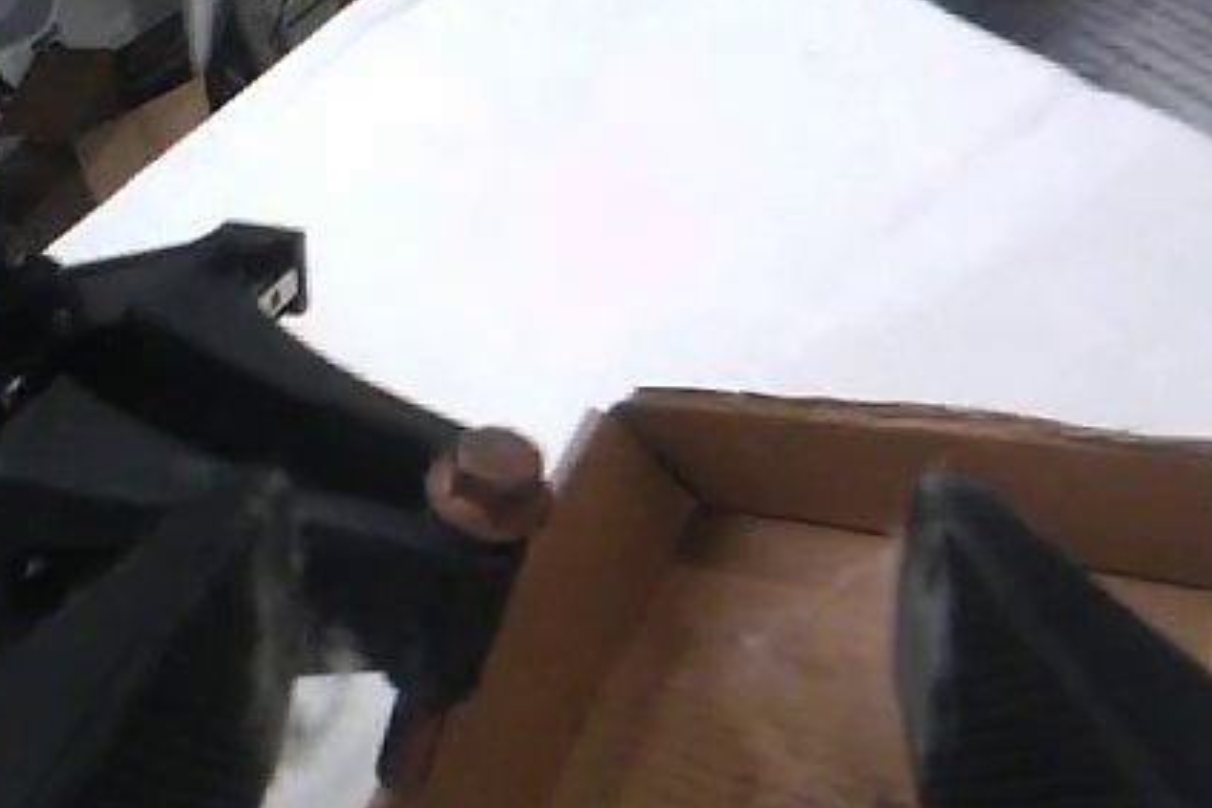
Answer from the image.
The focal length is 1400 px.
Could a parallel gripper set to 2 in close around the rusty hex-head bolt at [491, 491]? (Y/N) Y
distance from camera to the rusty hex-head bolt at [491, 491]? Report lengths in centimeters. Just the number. 22.2
